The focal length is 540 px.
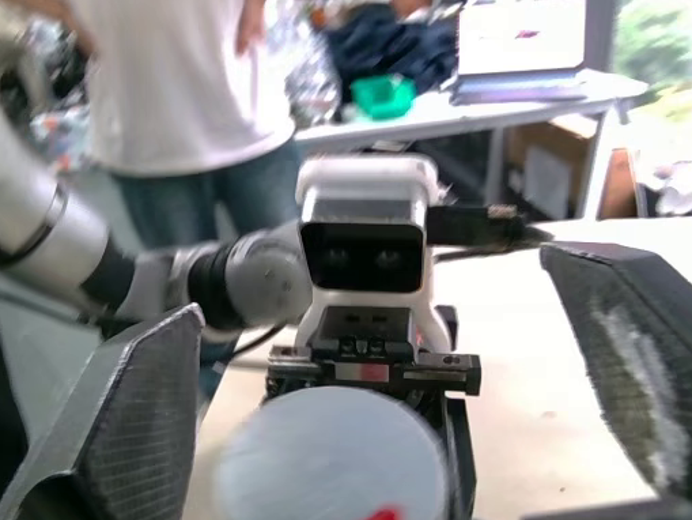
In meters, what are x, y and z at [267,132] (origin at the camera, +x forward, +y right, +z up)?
(1.011, -0.149, 0.240)

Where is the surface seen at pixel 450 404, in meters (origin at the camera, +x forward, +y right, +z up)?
(0.206, 0.040, -0.055)

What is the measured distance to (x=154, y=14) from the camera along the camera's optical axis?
0.934 m

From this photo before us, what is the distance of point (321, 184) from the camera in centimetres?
20.2

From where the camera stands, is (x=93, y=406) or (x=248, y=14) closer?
(x=93, y=406)

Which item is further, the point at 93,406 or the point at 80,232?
the point at 80,232

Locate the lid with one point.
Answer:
(329, 474)

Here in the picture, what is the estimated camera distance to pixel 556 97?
4.127 feet

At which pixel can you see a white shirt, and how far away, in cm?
(205, 67), 96.4 cm

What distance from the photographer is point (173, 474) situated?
0.260ft

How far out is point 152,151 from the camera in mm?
981

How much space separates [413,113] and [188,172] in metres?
0.563

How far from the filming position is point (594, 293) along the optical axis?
0.275 feet

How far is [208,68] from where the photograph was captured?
3.167 feet

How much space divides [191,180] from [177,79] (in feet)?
0.595

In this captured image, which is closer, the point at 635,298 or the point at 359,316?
the point at 635,298

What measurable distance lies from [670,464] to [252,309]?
307 mm

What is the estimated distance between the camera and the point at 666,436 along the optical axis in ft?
0.227
